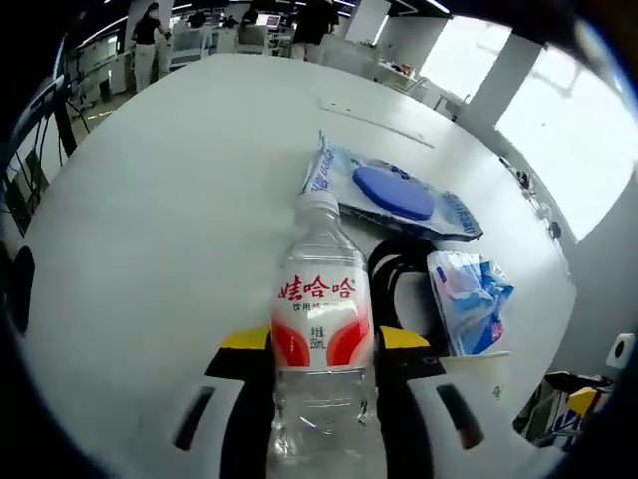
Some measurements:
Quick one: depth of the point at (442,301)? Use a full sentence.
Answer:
The point at (442,301) appears at a camera distance of 14.0 centimeters.
